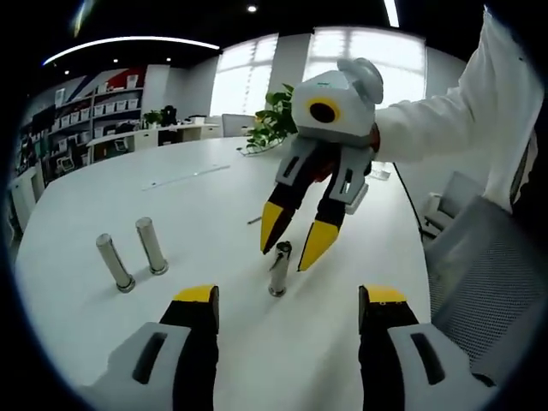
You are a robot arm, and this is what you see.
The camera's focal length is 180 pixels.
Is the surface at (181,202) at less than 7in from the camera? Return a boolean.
False
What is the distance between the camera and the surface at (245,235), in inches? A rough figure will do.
Around 10in.
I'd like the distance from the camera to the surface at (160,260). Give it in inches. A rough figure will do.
Around 6in.
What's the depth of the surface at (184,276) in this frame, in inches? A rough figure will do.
Around 7in.
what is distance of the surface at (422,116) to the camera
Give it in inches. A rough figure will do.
Around 7in.
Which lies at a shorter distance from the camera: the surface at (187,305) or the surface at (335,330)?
The surface at (187,305).
